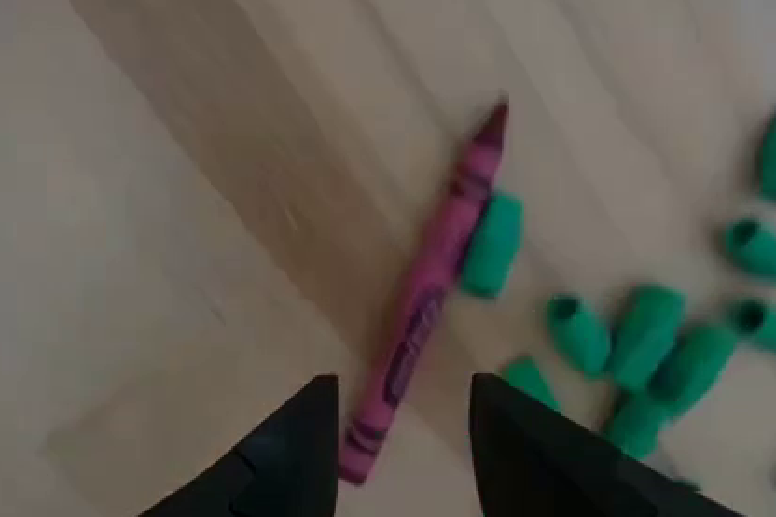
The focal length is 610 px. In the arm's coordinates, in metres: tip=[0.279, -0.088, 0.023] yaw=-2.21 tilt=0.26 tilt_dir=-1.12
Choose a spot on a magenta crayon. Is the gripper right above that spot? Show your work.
Magenta crayon: pixel (450, 232)
Where the gripper would land: (385, 360)
Offset right in the picture ~ 0.014 m
Offset up in the picture ~ 0.028 m
Picture right, in the arm's axes = (cos(yaw), sin(yaw)) = (cos(-2.21), sin(-2.21)) = (-0.597, -0.803)
Picture up, in the arm's axes = (-sin(yaw), cos(yaw)) = (0.803, -0.597)
Move = offset right * picture right + offset up * picture up = 0.014 * (-0.597, -0.803) + 0.028 * (0.803, -0.597) = (0.014, -0.028) m
New position = tip + move = (0.279, -0.088) + (0.014, -0.028) = (0.293, -0.116) m
Length of the move = sqrt(0.014**2 + (-0.028)**2) = 0.031 m
Lined up (within 0.02 m)? 0.031 >= 0.02, so no
